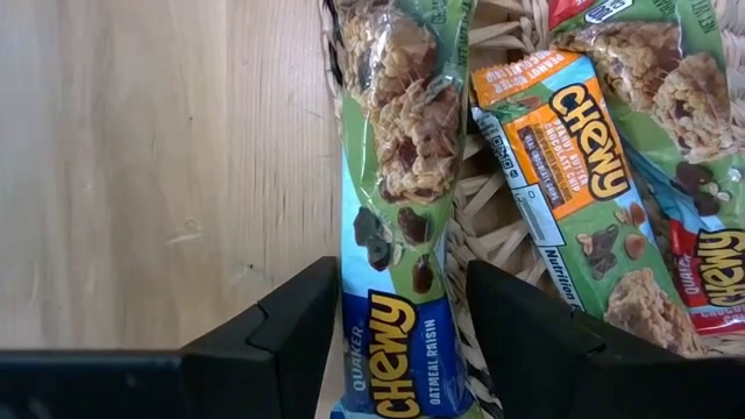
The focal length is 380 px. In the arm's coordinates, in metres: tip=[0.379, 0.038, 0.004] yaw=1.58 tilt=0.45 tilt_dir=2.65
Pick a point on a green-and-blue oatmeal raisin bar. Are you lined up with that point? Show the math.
Green-and-blue oatmeal raisin bar: at (396, 175)
Spot straight below the gripper: (410, 278)
Gap right in the picture ≈ -0.010 m
Gap up in the picture ≈ 0.027 m
Picture right, in the arm's axes = (cos(yaw), sin(yaw)) = (cos(1.58), sin(1.58)) = (-0.009, 1.000)
Picture up, in the arm's axes = (-sin(yaw), cos(yaw)) = (-1.000, -0.009)
Move = gap right · picture right + gap up · picture up = -0.010 · (-0.009, 1.000) + 0.027 · (-1.000, -0.009) = (-0.027, -0.010) m
Goal = tip + move = (0.379, 0.038) + (-0.027, -0.010) = (0.352, 0.028) m
Distance to move = √((-0.027)² + (-0.010)²) = 0.029 m
Lined up (within 0.02 m)? 0.029 ≥ 0.02, so no
